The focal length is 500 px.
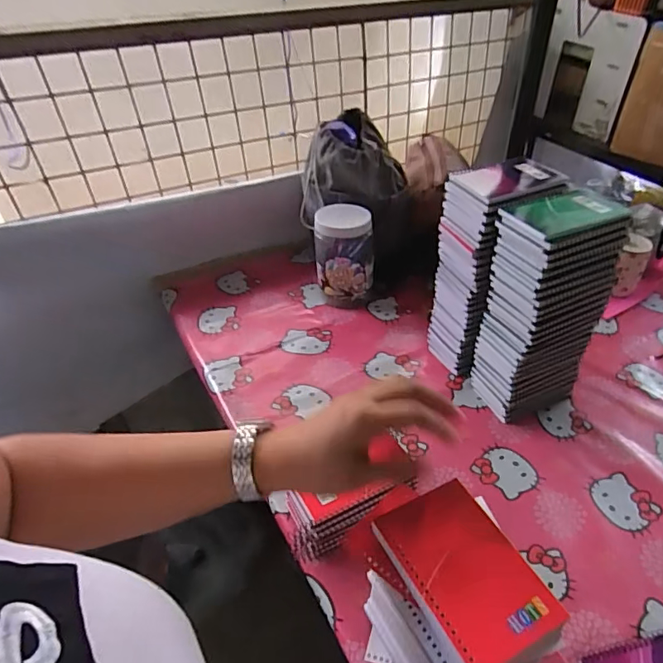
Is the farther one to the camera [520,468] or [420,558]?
[520,468]

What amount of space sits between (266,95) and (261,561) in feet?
3.302

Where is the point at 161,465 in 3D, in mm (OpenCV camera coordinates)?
(-122, 101, 369)

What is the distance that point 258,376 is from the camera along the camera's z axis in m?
0.803

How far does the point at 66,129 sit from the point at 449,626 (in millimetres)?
894

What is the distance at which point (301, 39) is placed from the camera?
97.2 cm

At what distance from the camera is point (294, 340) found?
0.856 meters

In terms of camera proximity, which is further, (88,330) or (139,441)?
(88,330)

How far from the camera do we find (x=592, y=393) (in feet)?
2.337

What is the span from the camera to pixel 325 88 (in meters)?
1.040

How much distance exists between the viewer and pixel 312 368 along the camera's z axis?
0.811 metres

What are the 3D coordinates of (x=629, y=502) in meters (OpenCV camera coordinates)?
(0.377, 0.215, 0.563)

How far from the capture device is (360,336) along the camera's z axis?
34.18 inches

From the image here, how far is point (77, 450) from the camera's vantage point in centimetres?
38.1

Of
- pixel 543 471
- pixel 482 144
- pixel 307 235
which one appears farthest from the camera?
pixel 482 144

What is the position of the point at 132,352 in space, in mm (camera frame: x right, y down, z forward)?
(-379, 51, 1021)

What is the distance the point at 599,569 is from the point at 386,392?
372 millimetres

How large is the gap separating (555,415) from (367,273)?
0.413 m

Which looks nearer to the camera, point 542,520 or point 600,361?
point 542,520

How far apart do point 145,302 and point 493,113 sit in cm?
90.3

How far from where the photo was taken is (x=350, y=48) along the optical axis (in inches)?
40.71

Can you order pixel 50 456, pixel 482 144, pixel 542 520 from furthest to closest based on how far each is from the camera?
pixel 482 144
pixel 542 520
pixel 50 456

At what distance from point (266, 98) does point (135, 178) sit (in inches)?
10.85
